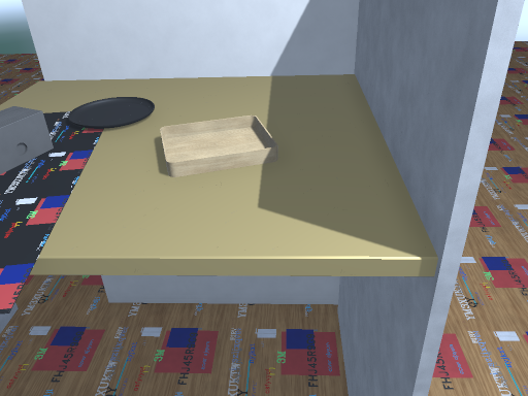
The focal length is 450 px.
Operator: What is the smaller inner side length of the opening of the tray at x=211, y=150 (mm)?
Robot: About 146 millimetres.
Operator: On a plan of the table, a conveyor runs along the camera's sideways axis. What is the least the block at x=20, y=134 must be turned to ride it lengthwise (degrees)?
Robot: About 64 degrees.
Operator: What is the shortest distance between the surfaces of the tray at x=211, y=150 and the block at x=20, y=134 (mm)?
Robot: About 187 millimetres.
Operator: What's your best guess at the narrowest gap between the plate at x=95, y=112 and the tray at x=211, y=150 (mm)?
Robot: About 95 millimetres.
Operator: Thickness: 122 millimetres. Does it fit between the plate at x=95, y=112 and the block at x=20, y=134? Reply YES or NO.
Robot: NO.
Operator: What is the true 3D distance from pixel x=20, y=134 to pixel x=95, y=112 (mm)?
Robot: About 220 millimetres.
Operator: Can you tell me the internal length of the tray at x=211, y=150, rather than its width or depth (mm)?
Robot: About 169 millimetres.
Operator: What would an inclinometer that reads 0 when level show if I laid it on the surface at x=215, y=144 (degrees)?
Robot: About 0 degrees.
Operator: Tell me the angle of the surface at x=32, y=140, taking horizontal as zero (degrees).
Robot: About 90 degrees.
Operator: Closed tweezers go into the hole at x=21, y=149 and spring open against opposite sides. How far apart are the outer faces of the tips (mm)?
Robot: About 21 millimetres.
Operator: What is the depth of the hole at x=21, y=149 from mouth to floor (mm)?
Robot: About 5 millimetres.
